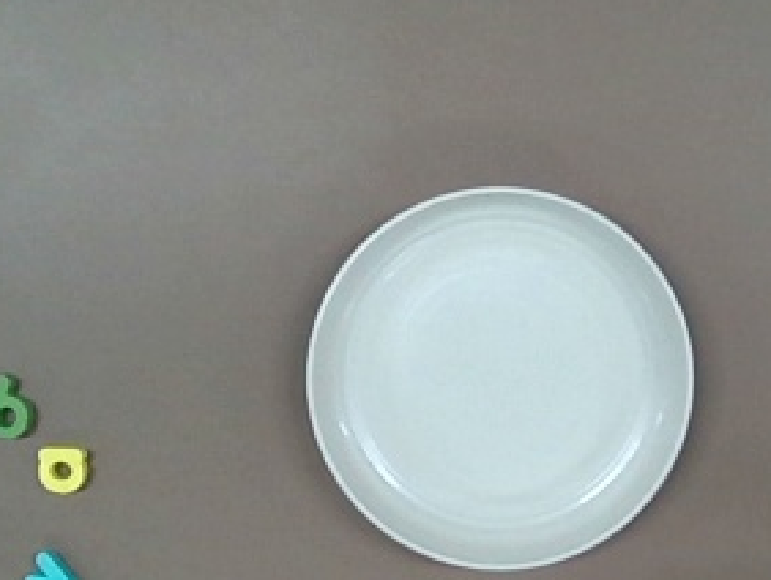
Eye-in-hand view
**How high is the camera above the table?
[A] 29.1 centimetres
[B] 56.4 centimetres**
[B] 56.4 centimetres

